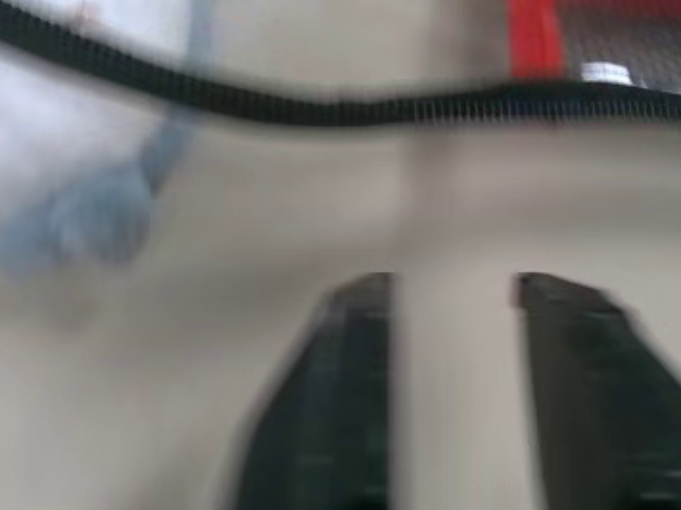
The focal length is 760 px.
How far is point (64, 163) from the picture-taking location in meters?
0.15

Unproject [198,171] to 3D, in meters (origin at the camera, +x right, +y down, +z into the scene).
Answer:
(-0.033, -0.019, 0.179)

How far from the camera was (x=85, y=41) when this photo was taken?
0.13 metres

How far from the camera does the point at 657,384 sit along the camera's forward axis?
0.07 m

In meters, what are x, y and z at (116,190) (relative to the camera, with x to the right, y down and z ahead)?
(-0.045, -0.013, 0.157)

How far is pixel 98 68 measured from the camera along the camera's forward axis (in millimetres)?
128

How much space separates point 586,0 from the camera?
0.591ft

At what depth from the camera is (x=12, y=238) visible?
16.3 cm

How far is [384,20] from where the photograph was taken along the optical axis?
0.21m

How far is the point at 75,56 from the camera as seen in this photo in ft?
0.42

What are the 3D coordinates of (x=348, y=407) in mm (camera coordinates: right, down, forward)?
(1, 14, 70)

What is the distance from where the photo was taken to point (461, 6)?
0.688ft
